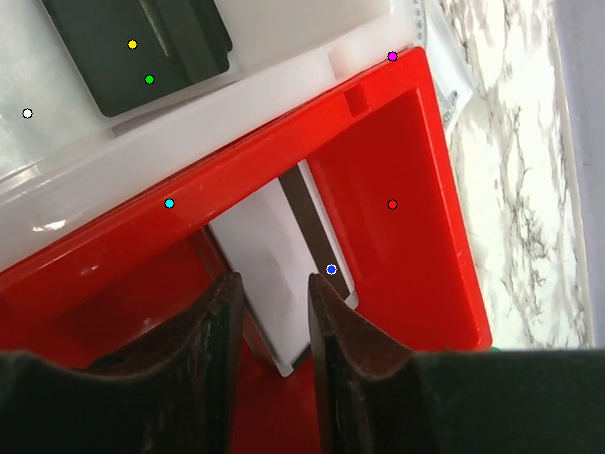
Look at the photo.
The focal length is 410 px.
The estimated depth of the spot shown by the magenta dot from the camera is 5 inches.
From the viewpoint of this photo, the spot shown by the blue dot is 7 inches away.
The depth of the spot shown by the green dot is 6 inches.
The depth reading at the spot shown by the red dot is 6 inches.
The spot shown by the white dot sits 5 inches from the camera.
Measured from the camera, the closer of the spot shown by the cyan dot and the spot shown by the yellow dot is the spot shown by the cyan dot.
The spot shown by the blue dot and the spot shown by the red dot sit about 2 inches from each other.
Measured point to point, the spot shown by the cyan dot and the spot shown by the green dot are 3 inches apart.
